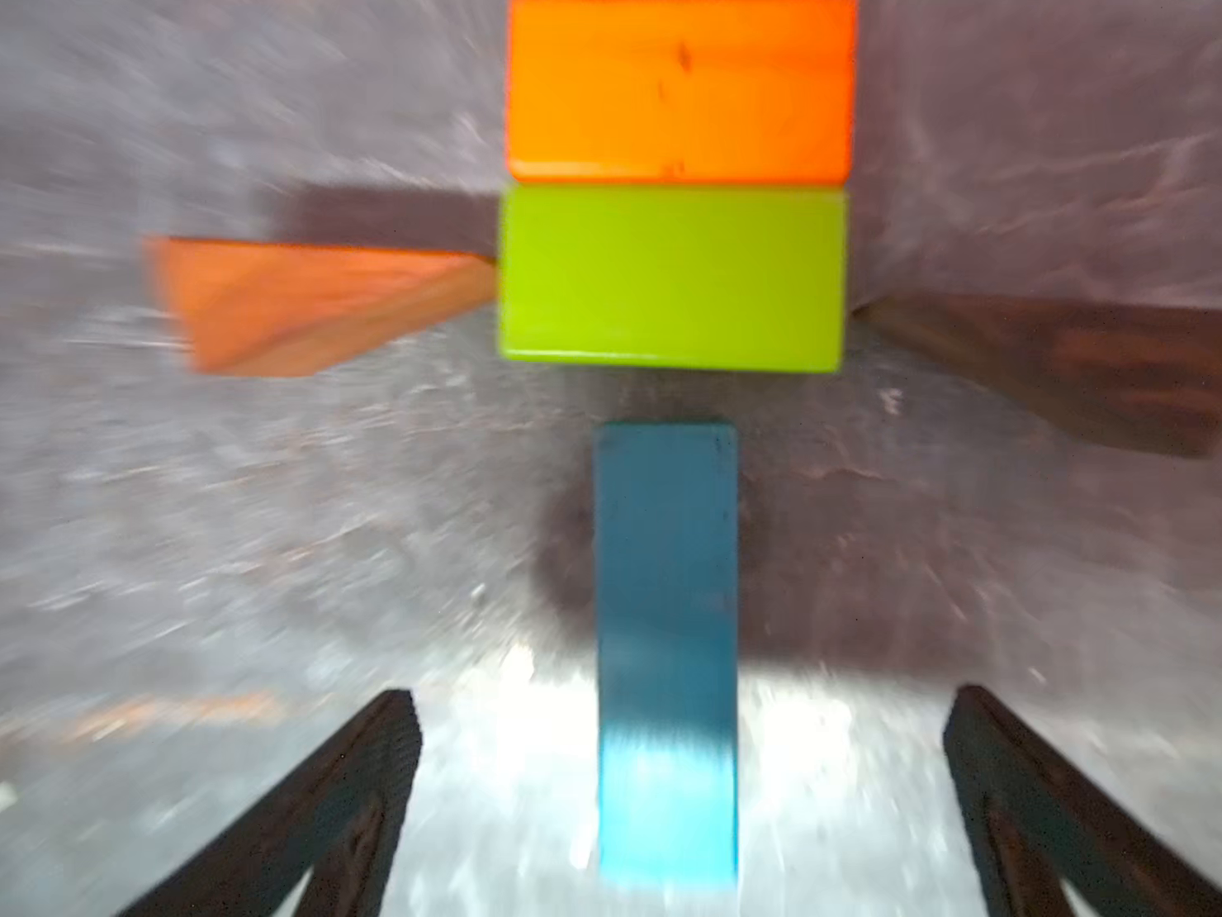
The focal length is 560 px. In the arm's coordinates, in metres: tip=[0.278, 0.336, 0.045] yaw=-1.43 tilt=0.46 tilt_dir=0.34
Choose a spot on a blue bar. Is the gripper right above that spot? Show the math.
Blue bar: at (668, 612)
Going straight down, the gripper lands at: (687, 671)
Offset right in the picture ≈ -0.005 m
Offset up in the picture ≈ 0.011 m
Picture right, in the arm's axes = (cos(yaw), sin(yaw)) = (cos(-1.43), sin(-1.43)) = (0.140, -0.990)
Picture up, in the arm's axes = (-sin(yaw), cos(yaw)) = (0.990, 0.140)
Move = offset right × picture right + offset up × picture up = -0.005 × (0.140, -0.990) + 0.011 × (0.990, 0.140) = (0.010, 0.006) m
Target = tip + move = (0.278, 0.336) + (0.010, 0.006) = (0.288, 0.342) m
Length of the move = √(0.010² + 0.006²) = 0.012 m
Lined up (within 0.02 m)? 0.012 < 0.02, so yes
